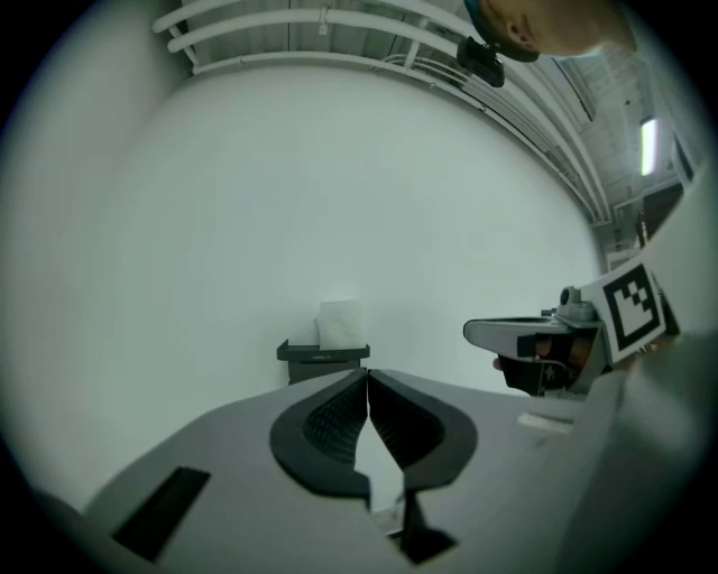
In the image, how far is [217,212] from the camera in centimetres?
36.6

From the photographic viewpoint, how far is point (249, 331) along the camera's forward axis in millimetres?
352

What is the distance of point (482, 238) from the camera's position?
530 mm

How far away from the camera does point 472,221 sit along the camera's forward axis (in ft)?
1.732

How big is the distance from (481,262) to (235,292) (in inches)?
29.42

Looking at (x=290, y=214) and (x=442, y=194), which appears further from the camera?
(x=442, y=194)

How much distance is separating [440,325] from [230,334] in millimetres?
552

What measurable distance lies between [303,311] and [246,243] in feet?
0.748

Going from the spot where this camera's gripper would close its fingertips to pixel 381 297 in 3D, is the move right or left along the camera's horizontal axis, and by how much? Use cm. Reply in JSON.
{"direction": "right", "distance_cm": 4.7}

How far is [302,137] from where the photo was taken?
45.0 centimetres

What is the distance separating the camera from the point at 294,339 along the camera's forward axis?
0.372 m

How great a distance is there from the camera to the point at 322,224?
0.423 m

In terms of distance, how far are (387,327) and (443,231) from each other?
1.134 ft

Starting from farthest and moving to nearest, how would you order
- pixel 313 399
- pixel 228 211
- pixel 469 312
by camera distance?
1. pixel 469 312
2. pixel 228 211
3. pixel 313 399

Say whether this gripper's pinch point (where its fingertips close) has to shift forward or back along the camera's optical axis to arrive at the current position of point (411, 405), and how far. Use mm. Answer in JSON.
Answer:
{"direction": "back", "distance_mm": 47}

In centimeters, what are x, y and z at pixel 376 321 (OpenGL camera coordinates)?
(4.0, -8.8, -41.9)

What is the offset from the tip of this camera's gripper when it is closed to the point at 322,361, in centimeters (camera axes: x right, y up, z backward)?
(-8.0, -9.0, -19.3)

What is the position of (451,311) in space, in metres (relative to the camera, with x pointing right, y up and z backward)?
(0.269, -0.073, -0.463)

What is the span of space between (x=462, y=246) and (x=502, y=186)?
53.9cm

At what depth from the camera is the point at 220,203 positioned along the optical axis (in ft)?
1.216

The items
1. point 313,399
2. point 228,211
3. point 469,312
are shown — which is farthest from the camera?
point 469,312

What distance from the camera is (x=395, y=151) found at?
0.509 metres

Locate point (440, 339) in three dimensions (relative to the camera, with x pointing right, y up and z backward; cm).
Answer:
(22.8, -15.1, -44.7)

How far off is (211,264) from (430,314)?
599 millimetres

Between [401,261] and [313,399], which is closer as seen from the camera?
[313,399]

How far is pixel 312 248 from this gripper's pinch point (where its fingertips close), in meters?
0.359

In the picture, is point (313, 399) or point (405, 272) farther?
point (405, 272)
